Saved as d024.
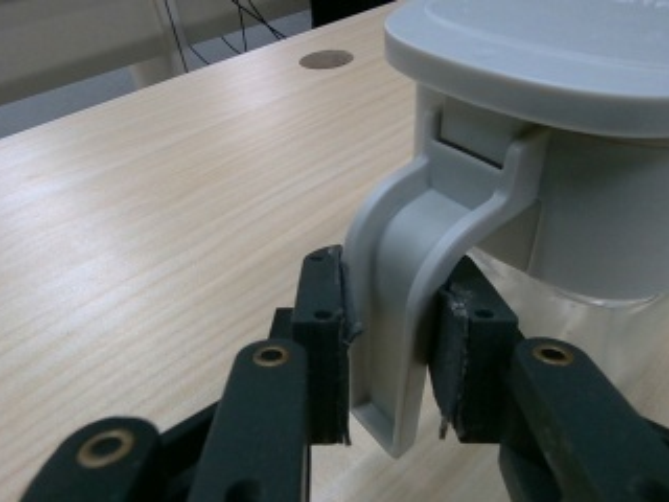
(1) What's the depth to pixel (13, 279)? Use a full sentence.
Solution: In camera coordinates, pixel (13, 279) has a depth of 215 mm.
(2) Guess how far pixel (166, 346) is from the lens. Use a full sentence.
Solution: In camera coordinates, pixel (166, 346) has a depth of 177 mm.
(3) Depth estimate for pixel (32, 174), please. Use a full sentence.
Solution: Pixel (32, 174) has a depth from the camera of 292 mm.
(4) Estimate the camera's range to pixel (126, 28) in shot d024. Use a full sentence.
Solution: Pixel (126, 28) in shot d024 has a depth from the camera of 1362 mm.
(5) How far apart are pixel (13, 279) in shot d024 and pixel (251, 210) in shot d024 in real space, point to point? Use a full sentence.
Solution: In the real scene, pixel (13, 279) in shot d024 and pixel (251, 210) in shot d024 are separated by 116 mm, point to point.
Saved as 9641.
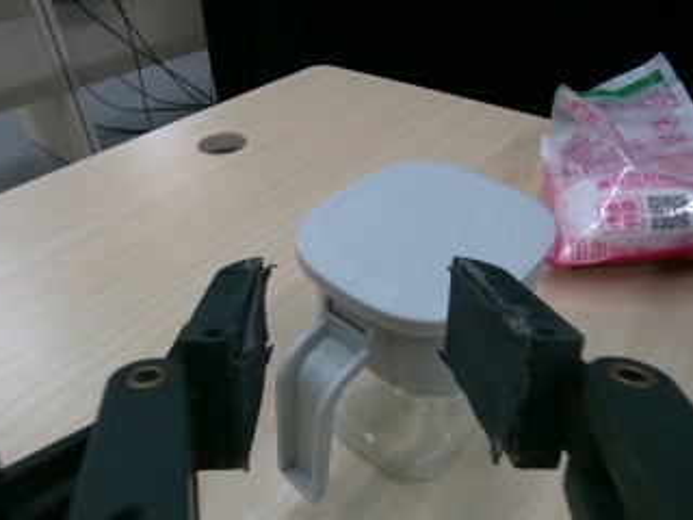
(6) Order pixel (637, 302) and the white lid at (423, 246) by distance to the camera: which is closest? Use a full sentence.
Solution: Between pixel (637, 302) and the white lid at (423, 246), the lens is nearest to the white lid at (423, 246).
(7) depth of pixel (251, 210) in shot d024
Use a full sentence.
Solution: The range from the camera to pixel (251, 210) in shot d024 is 239 mm.
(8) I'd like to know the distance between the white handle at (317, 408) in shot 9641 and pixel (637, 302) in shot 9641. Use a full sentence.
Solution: Between the white handle at (317, 408) in shot 9641 and pixel (637, 302) in shot 9641, the distance is 240 mm.
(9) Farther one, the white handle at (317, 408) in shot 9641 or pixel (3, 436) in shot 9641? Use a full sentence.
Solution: For the white handle at (317, 408) in shot 9641 versus pixel (3, 436) in shot 9641, the deeper object is pixel (3, 436) in shot 9641.
